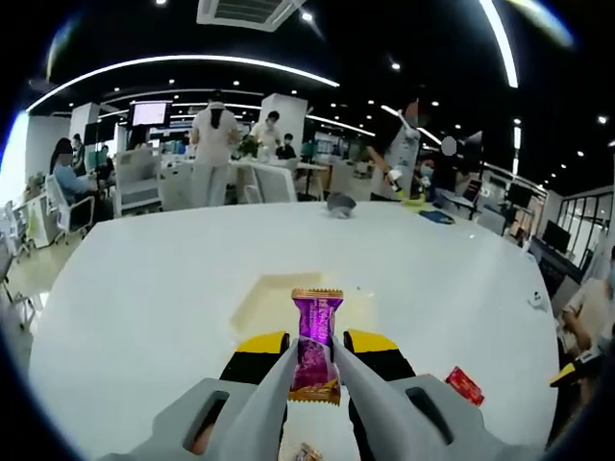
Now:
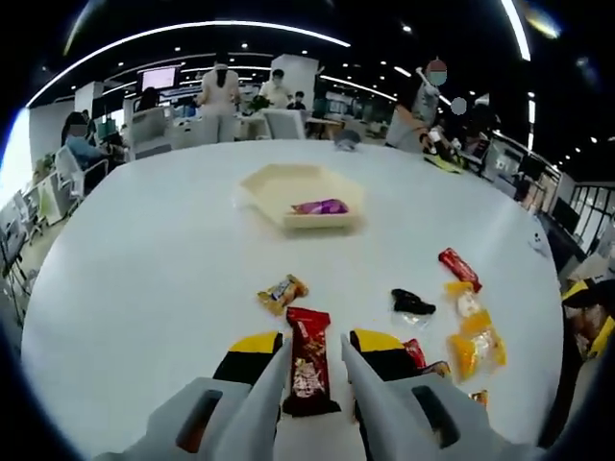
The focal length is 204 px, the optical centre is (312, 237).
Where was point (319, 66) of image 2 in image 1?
[308, 107]
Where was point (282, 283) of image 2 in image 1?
[297, 452]
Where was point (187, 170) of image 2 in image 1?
[168, 257]
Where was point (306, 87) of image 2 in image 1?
[294, 129]
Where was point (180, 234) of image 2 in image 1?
[173, 378]
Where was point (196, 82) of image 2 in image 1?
[189, 116]
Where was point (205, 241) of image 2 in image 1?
hidden
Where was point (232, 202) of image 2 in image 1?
[222, 328]
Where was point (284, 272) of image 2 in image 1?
[296, 434]
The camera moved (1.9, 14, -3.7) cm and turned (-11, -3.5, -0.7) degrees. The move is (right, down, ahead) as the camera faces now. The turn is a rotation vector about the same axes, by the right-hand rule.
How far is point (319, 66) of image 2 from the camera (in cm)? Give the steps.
Match in image 1: (308, 107)
Lens distortion: too large to triangulate
Depth by eye ≈ 406.0 cm
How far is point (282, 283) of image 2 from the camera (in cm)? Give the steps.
Match in image 1: (297, 452)
Lens distortion: too large to triangulate
Depth by eye ≈ 18.7 cm
